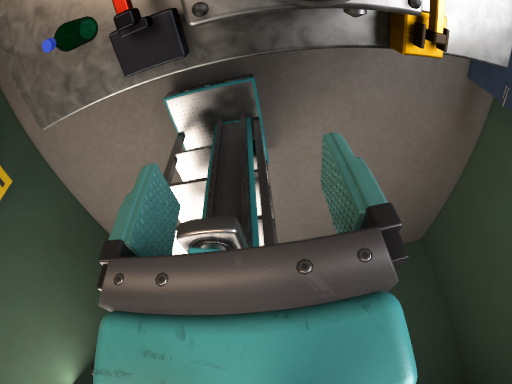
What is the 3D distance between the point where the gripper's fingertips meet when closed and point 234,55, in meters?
0.462

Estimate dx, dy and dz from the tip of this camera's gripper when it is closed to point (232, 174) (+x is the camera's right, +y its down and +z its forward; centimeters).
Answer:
(-9.8, -6.8, 91.1)

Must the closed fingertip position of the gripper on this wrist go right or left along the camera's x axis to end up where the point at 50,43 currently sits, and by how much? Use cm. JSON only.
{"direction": "left", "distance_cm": 38.0}

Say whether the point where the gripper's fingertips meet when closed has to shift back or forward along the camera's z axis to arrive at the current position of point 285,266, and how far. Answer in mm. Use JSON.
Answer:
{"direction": "back", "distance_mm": 69}

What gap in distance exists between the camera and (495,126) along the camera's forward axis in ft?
4.425

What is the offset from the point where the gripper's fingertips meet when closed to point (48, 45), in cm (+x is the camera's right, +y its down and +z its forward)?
(-38.7, -26.8, 12.0)

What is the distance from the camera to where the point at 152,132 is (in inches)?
61.04

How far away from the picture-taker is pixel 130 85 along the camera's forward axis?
0.497 metres

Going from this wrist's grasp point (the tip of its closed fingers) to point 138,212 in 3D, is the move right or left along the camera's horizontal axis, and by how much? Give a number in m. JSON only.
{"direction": "left", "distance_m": 0.046}

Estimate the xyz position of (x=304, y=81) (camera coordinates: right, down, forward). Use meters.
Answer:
(0.309, -0.704, 1.347)

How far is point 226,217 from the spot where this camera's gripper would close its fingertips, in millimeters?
461

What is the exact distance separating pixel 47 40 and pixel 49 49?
0.78 inches

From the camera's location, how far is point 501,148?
4.346ft

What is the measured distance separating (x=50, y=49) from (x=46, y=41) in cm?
2.0

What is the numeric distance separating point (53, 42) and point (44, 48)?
0.074 feet

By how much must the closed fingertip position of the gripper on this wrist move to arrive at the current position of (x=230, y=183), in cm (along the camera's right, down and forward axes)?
(-10.3, -2.6, 87.3)

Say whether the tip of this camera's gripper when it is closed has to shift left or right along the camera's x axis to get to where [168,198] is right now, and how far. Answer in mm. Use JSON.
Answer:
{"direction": "left", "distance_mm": 44}

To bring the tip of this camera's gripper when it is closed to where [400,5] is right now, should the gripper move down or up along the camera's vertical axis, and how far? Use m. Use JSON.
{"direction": "up", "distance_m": 0.292}

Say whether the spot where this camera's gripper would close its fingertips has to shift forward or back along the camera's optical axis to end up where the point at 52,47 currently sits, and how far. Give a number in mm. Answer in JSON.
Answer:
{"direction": "forward", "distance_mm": 129}

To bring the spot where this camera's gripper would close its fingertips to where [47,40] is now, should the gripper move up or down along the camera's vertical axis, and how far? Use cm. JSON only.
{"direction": "up", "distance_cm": 27.5}
